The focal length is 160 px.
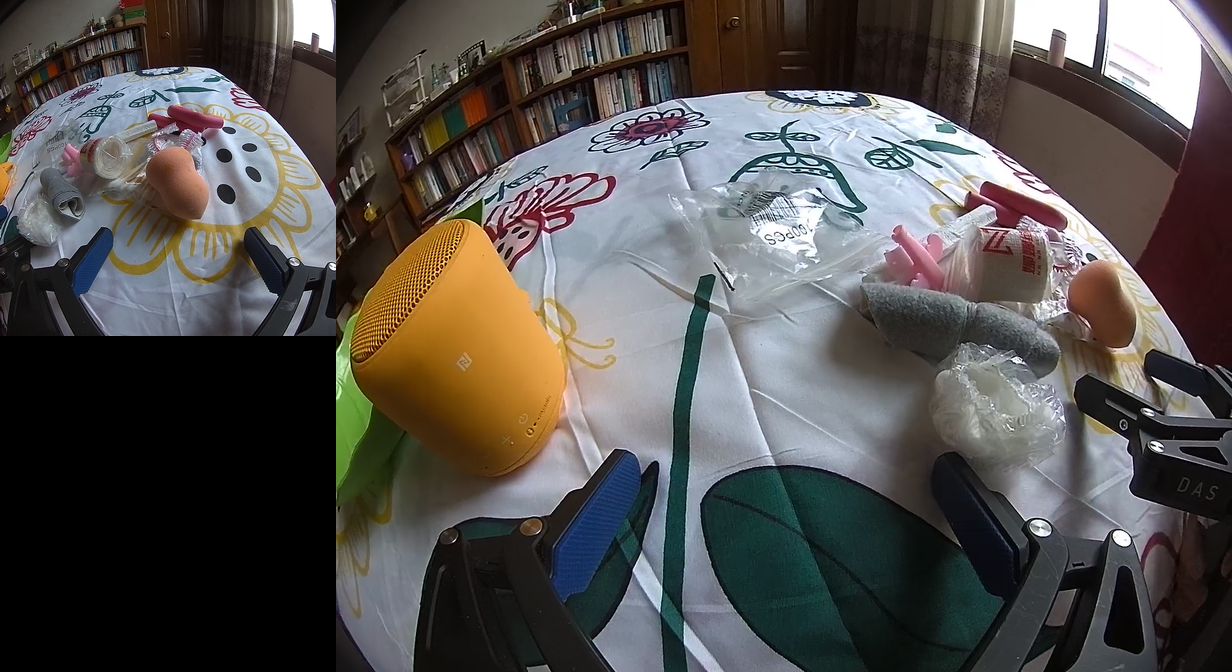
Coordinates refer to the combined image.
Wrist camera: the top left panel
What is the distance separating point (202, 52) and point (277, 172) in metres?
1.834

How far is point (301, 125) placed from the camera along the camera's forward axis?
0.799 meters

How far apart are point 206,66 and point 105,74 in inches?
43.11

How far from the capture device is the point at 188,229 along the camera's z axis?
0.371ft

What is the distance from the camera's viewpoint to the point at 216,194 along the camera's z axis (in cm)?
13.2

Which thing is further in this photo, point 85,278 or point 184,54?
point 184,54

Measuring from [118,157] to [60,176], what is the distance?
0.069m

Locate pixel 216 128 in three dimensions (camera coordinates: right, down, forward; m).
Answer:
(0.060, -0.050, 0.191)

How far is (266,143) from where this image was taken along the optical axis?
0.172 metres

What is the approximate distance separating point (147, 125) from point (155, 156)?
0.088m

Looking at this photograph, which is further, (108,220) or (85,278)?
(108,220)

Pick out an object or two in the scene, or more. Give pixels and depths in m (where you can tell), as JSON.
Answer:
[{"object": "rolled grey cloth", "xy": [61, 194], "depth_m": 0.112}, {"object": "crumpled clear plastic cap", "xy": [37, 223]}, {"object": "orange teardrop makeup sponge", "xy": [176, 183], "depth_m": 0.105}]

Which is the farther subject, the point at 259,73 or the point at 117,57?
the point at 117,57

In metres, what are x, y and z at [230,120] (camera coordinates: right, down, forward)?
(0.089, -0.070, 0.210)

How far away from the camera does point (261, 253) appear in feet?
0.238

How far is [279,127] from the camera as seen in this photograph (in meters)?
0.197

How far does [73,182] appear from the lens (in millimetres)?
157

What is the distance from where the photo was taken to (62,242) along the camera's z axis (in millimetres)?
110
